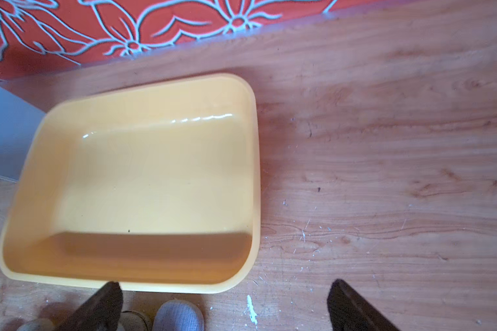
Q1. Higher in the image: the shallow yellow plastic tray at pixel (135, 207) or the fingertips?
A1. the shallow yellow plastic tray at pixel (135, 207)

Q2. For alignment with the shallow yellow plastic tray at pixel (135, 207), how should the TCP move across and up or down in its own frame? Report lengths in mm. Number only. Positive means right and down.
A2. -146, 119

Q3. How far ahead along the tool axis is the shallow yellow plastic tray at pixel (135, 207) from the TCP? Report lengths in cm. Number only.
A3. 22.2

